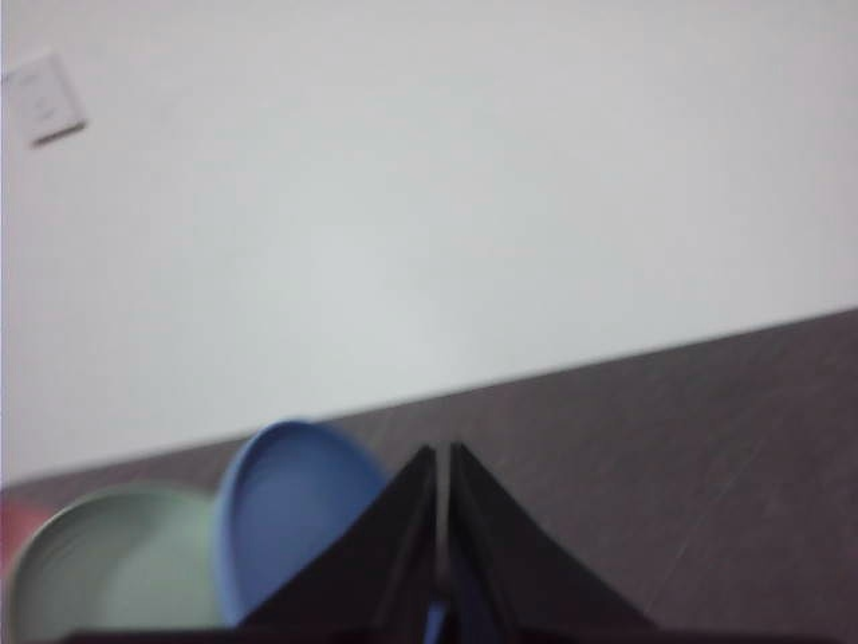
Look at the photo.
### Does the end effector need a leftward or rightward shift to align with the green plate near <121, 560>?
left

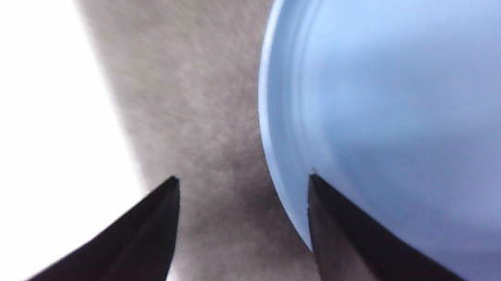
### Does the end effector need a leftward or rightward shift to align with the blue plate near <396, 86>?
right

